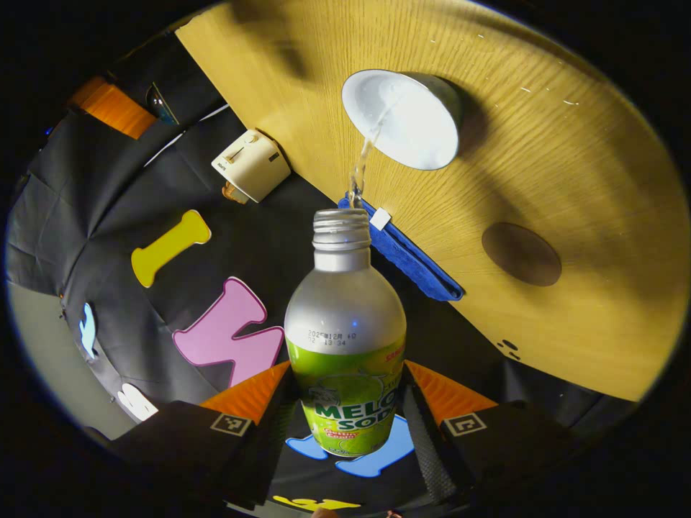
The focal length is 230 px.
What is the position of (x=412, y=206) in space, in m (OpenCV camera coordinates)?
(0.083, -0.074, 0.273)

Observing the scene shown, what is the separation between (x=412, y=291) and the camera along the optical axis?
0.498 m

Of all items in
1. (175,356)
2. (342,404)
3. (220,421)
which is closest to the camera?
(220,421)

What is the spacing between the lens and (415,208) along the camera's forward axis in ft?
0.884

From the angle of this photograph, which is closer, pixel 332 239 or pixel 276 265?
pixel 332 239

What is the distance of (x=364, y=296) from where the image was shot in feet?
0.319

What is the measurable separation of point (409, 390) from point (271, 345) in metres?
0.419

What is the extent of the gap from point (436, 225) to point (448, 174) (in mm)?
103

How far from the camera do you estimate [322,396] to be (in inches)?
3.80

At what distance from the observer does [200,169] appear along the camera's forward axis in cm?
56.8

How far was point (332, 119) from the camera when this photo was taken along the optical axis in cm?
22.1

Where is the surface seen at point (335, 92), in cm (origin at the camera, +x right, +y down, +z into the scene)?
(-1.1, -18.4, 16.8)

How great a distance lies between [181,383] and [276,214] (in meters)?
0.584

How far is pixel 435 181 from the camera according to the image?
0.633 feet

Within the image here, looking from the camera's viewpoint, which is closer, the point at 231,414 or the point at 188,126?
the point at 231,414

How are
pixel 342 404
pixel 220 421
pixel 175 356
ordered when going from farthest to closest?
pixel 175 356 > pixel 342 404 > pixel 220 421

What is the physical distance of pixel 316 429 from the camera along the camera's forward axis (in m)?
0.109

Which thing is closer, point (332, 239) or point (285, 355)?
point (332, 239)

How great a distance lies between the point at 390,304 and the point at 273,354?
0.439m

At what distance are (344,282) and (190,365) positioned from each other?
0.593 m

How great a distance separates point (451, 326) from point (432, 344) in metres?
0.068

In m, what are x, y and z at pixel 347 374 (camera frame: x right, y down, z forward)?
(0.001, 0.058, 0.091)

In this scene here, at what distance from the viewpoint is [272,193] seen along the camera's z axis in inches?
21.78
